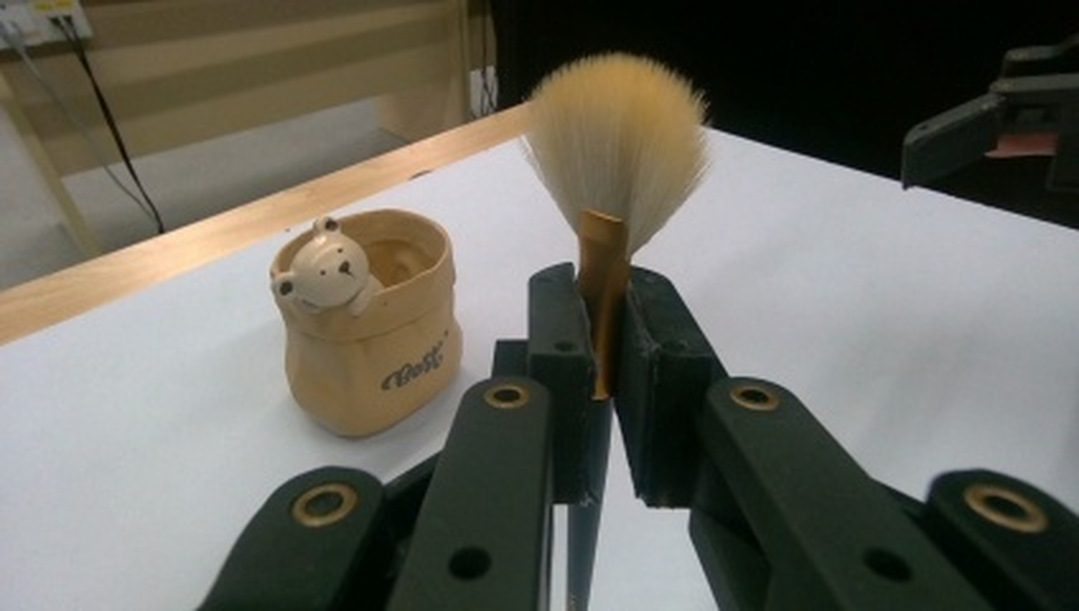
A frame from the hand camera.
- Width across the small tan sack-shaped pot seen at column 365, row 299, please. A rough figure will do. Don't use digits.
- seven centimetres
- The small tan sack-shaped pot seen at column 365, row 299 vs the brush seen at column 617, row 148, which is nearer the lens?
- the brush
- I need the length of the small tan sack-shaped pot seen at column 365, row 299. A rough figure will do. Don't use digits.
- ten centimetres
